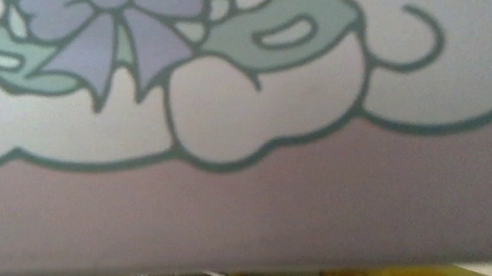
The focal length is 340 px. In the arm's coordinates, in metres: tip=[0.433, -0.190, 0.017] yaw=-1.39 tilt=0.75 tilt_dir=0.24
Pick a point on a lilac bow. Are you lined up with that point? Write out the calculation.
Lilac bow: pixel (67, 12)
Where the gripper would land if it went straight down: (229, 249)
Error right in the image ≈ -0.017 m
Error up in the image ≈ 0.031 m
Image right, in the arm's axes = (cos(yaw), sin(yaw)) = (cos(-1.39), sin(-1.39)) = (0.180, -0.984)
Image up, in the arm's axes = (-sin(yaw), cos(yaw)) = (0.984, 0.180)
Move = error right · image right + error up · image up = -0.017 · (0.180, -0.984) + 0.031 · (0.984, 0.180) = (0.027, 0.022) m
Target = tip + move = (0.433, -0.190) + (0.027, 0.022) = (0.460, -0.168) m
Length of the move = √(0.027² + 0.022²) = 0.035 m
Lined up (within 0.02 m)? 0.035 ≥ 0.02, so no
